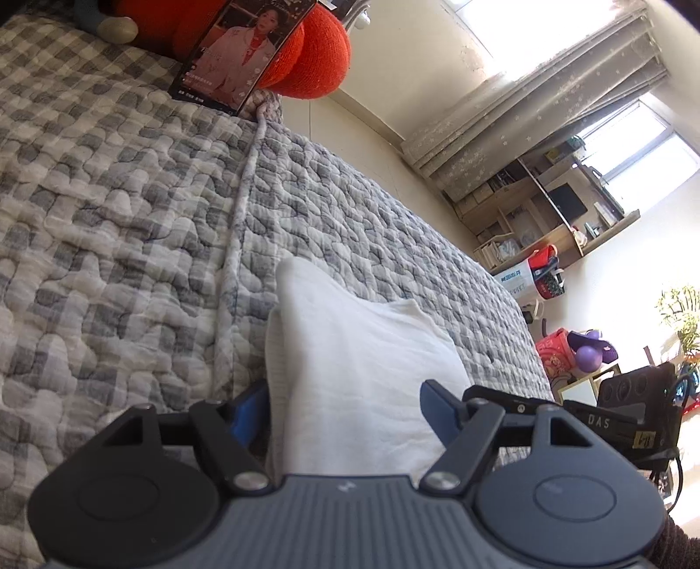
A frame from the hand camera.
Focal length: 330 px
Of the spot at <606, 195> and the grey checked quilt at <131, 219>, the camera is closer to the grey checked quilt at <131, 219>.
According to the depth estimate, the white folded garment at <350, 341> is 6.6 inches from the camera.
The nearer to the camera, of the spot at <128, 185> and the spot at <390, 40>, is the spot at <128, 185>.
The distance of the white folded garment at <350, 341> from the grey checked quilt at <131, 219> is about 5.6 inches.
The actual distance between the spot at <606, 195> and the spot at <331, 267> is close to 103.3 inches.
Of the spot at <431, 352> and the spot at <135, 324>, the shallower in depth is the spot at <135, 324>.
